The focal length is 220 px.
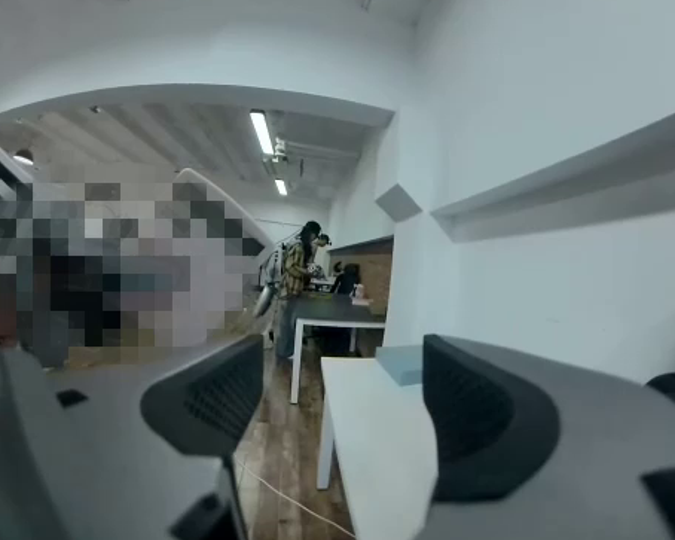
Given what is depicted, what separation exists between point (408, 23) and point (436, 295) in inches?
83.74

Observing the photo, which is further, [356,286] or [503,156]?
[356,286]

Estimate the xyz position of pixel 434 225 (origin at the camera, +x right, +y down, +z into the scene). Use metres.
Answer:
(0.515, -0.223, 1.100)

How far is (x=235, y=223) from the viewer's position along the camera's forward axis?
0.19 m

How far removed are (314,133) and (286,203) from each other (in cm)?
207.1

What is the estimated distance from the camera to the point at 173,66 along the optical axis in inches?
34.93

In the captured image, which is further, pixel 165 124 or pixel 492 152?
pixel 165 124

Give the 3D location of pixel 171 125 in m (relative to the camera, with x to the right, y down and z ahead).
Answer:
(-3.050, -2.436, 2.928)

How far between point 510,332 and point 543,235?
0.37 meters

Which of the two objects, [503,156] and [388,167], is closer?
[503,156]

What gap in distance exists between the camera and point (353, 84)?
1.08 meters

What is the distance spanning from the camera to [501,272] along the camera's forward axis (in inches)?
30.84

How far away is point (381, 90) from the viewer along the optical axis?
1.11 meters

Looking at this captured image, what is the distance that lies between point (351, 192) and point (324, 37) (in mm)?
2606

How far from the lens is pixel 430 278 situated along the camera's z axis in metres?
1.11

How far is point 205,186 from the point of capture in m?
0.17

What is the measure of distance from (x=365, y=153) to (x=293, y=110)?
1.90 metres

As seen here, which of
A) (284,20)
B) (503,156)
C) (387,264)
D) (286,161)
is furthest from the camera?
(286,161)

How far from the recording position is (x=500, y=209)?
0.78m

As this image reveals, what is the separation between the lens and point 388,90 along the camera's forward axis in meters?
1.12

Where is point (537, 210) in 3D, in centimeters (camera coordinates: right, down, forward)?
(70.6, -17.6, 60.5)

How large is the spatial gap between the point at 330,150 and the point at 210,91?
2288mm

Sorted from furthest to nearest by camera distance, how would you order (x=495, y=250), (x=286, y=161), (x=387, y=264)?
(x=286, y=161) → (x=387, y=264) → (x=495, y=250)
